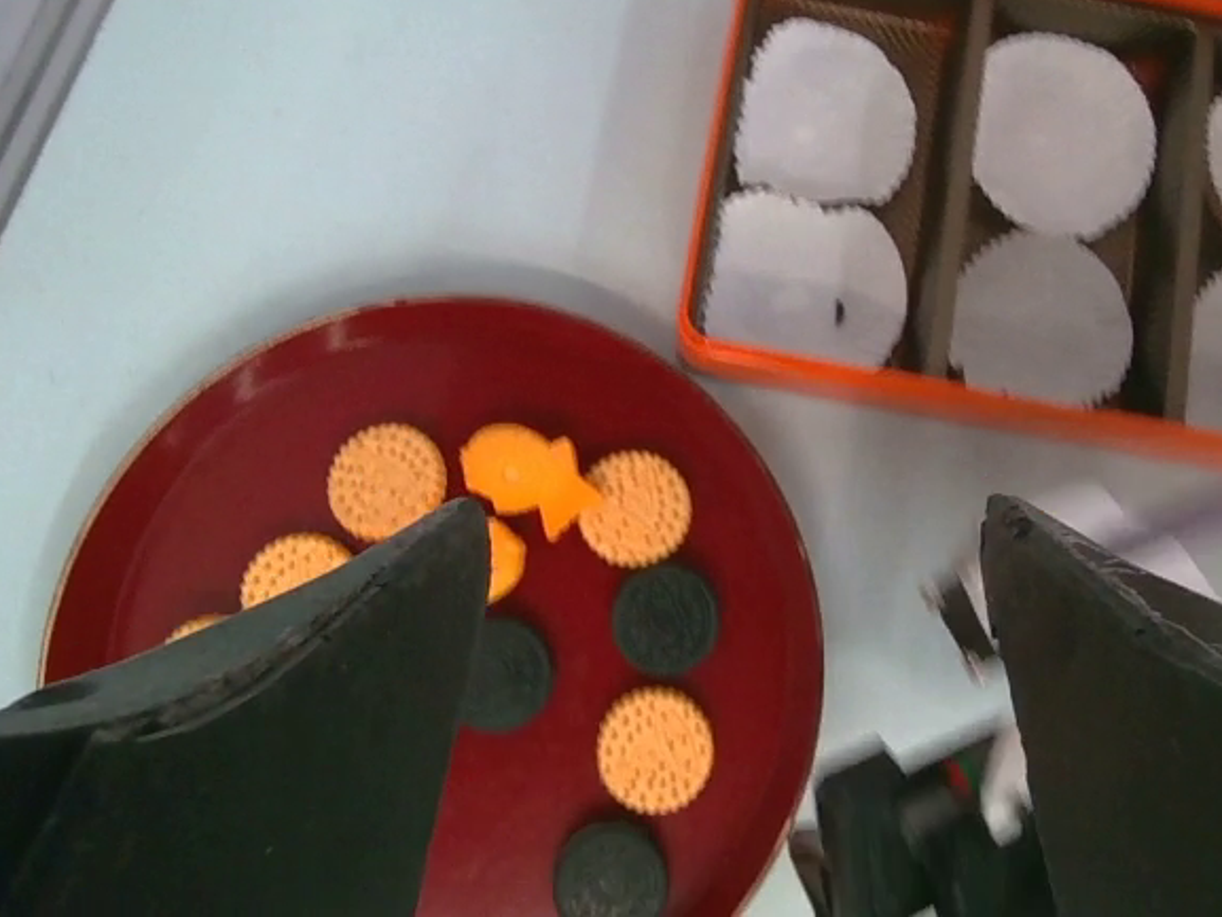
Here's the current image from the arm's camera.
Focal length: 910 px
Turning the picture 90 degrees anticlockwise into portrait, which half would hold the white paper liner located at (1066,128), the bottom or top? top
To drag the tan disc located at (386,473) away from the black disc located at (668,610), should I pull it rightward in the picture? no
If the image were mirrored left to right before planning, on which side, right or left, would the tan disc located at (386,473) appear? right
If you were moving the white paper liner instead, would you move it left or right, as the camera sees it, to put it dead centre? left
